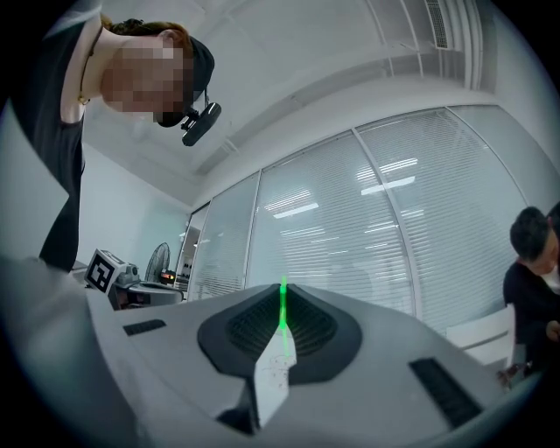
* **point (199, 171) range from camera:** 2.79m
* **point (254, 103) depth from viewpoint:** 1.56m
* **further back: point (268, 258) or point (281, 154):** Point (281, 154)
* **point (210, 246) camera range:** 1.46m
